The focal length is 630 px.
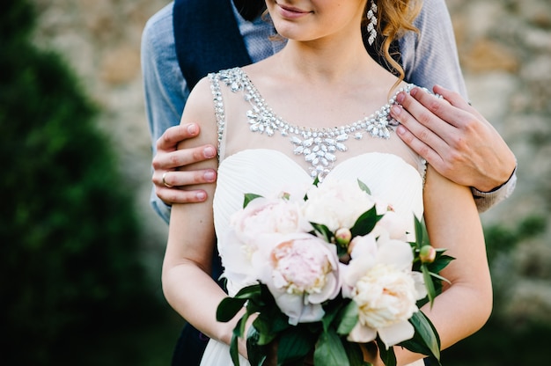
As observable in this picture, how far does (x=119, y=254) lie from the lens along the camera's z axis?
4.52 metres

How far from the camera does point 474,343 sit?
4.41 m

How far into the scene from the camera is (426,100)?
2.21m

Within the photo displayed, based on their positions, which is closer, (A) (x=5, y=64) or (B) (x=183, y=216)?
(B) (x=183, y=216)

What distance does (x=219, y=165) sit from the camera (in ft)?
7.10

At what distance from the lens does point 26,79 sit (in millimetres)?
4047

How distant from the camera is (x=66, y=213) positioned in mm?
4059

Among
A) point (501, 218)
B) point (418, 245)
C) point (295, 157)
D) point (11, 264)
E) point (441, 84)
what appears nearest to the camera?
point (418, 245)

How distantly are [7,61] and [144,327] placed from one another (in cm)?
216

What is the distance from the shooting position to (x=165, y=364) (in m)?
4.38

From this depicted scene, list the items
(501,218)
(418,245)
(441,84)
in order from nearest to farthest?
(418,245) < (441,84) < (501,218)

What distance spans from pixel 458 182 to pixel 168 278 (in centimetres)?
105

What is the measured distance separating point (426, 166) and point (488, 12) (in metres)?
2.95

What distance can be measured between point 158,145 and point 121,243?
2.44 metres

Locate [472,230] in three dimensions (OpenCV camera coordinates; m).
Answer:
(0.66, 0.16, 2.11)

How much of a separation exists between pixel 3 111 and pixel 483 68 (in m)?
3.36

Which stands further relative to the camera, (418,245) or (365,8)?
(365,8)

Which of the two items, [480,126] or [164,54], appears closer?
[480,126]

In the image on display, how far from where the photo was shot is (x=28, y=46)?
4238 millimetres

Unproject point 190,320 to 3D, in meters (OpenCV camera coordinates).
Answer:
(-0.28, 0.46, 2.09)

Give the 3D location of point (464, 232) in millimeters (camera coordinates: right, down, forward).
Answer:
(633, 167, 2102)

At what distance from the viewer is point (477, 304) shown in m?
2.10

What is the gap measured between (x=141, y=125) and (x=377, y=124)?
10.6 ft
